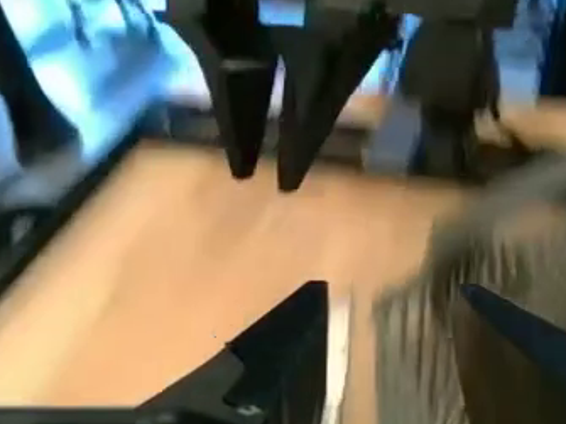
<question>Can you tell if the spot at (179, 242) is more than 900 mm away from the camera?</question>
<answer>no</answer>
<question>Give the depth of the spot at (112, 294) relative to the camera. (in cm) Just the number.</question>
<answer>51.5</answer>
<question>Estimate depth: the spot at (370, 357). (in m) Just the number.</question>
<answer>0.429</answer>
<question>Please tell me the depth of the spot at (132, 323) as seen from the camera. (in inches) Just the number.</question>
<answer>19.2</answer>
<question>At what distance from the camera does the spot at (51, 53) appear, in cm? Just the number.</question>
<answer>286.0</answer>
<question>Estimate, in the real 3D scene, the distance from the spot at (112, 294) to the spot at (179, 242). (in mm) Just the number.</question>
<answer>80</answer>
